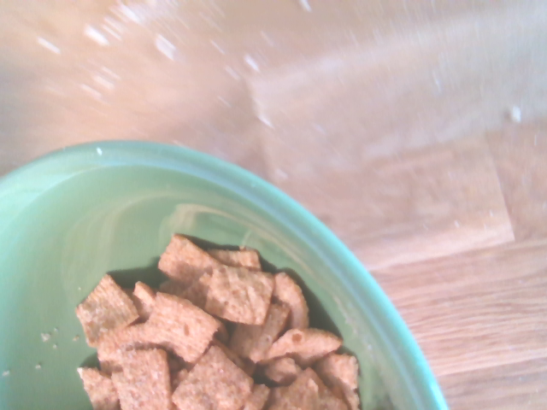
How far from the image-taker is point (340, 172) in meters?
0.24

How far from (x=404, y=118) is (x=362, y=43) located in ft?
0.13

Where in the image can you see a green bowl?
[76,213]

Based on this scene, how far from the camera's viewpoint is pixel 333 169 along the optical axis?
0.24 m

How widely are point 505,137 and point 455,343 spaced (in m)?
0.09

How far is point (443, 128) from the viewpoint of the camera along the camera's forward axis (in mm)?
230

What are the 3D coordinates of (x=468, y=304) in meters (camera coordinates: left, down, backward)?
(-0.083, 0.045, -0.223)

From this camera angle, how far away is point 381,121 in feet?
0.77

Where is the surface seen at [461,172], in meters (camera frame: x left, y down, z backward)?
(-0.082, -0.012, -0.228)

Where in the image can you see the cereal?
(222, 338)

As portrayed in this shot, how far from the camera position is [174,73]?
25.0 centimetres

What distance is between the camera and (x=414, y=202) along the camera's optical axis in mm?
230

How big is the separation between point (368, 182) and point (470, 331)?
3.02 inches

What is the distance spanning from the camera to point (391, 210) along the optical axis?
9.09 inches

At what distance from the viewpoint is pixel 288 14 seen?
245mm

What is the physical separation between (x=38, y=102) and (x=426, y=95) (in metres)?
0.19
